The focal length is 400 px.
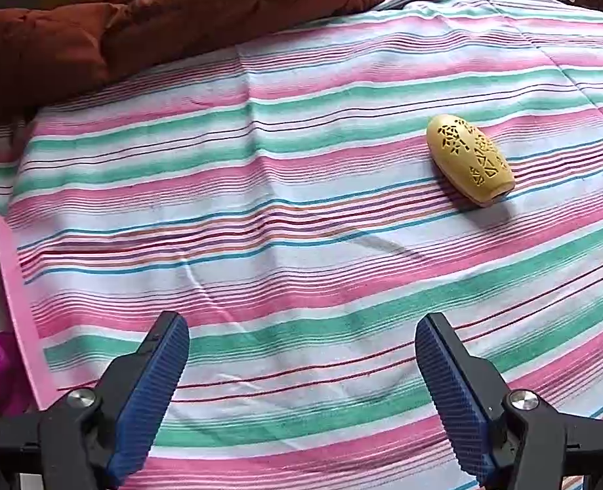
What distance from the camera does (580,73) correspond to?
332 millimetres

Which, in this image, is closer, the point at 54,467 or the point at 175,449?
the point at 54,467

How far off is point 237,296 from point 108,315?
0.07 m

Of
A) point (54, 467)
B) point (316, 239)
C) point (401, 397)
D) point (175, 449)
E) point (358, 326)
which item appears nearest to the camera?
point (54, 467)

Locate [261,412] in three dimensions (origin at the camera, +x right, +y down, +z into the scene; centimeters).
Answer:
(-1.8, 7.9, 17.7)

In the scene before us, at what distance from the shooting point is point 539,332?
191 mm

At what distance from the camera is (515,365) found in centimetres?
18.2

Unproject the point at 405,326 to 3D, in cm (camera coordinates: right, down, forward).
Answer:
(5.3, 4.2, 19.9)

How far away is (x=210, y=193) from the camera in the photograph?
0.833 feet

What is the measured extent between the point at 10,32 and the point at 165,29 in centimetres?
15.2

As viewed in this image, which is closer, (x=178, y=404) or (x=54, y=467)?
(x=54, y=467)

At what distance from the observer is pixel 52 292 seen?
202 millimetres

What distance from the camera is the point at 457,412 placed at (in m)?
0.07

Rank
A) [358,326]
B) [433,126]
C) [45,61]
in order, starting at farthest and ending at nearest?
[45,61]
[433,126]
[358,326]

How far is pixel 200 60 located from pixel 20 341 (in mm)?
296

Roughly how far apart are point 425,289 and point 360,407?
7.3cm

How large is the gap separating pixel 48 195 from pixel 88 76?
131 millimetres

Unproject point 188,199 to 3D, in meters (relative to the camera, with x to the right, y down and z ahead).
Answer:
(-0.073, -0.029, 0.253)

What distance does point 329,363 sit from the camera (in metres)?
0.19

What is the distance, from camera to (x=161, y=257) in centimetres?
22.7

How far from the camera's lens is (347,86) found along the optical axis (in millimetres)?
309

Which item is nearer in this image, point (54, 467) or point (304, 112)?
point (54, 467)

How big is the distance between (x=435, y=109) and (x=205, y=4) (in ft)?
0.75
